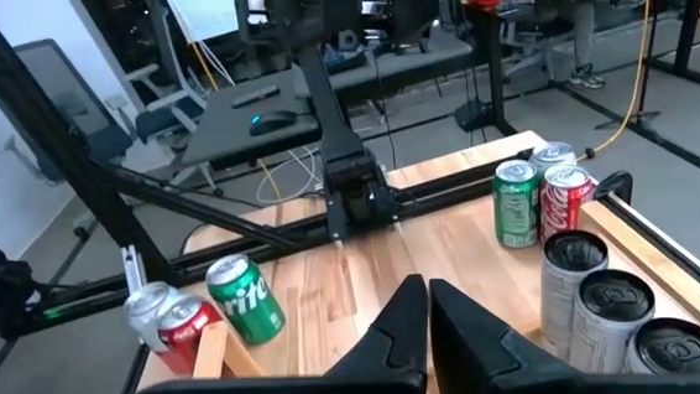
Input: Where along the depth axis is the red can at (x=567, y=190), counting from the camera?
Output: Close to 50 centimeters.
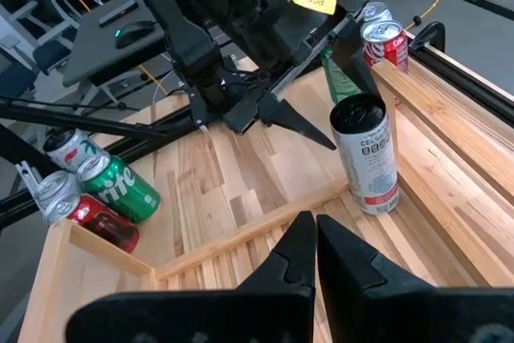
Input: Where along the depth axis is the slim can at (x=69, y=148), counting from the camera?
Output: Close to 46 centimeters.
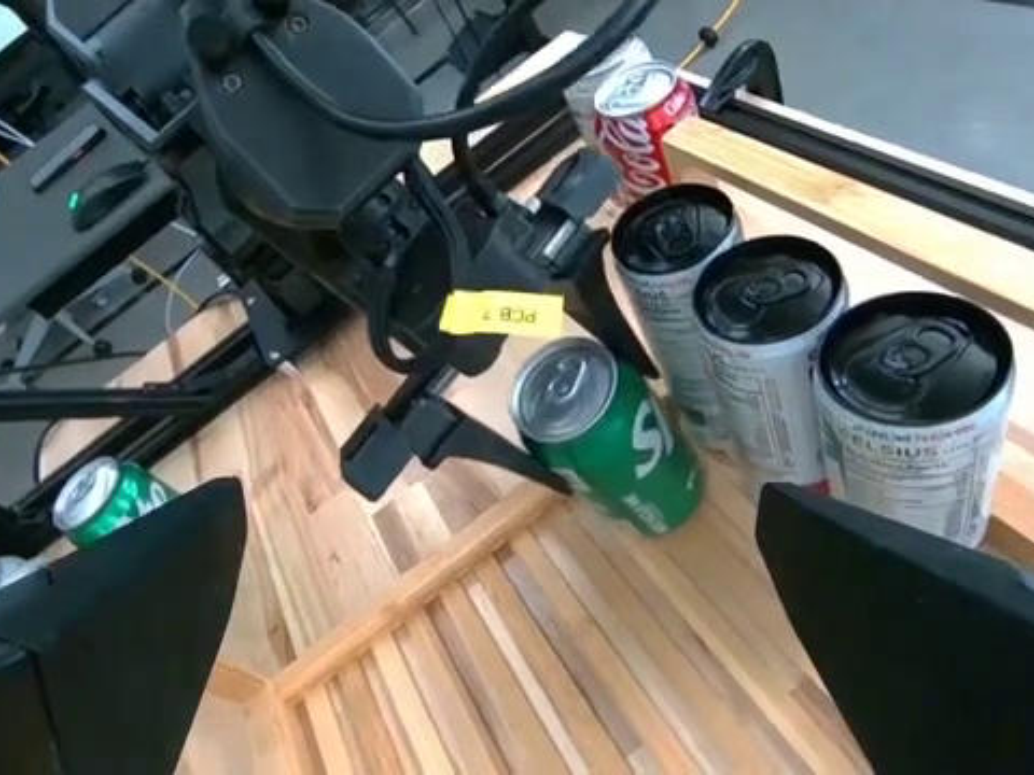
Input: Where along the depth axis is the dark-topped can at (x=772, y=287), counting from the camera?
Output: Close to 27 centimeters.
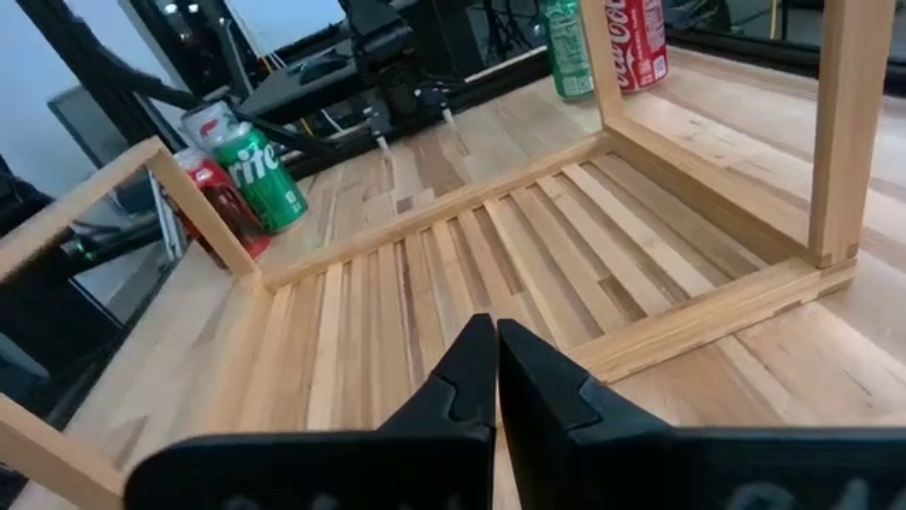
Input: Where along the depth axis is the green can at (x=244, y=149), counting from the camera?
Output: Close to 51 centimeters.
